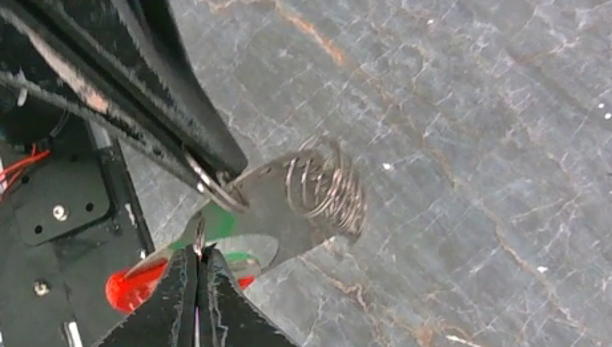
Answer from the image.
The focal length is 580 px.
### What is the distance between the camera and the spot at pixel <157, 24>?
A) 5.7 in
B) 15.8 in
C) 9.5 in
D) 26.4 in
A

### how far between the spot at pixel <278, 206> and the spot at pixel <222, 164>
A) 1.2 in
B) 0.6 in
A

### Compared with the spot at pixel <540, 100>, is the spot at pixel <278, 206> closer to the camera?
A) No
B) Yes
B

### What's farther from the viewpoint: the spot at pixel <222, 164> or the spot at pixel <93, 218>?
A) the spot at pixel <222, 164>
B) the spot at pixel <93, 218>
B

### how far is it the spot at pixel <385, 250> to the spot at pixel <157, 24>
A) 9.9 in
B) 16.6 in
A

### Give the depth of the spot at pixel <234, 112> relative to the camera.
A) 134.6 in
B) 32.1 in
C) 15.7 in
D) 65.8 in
C

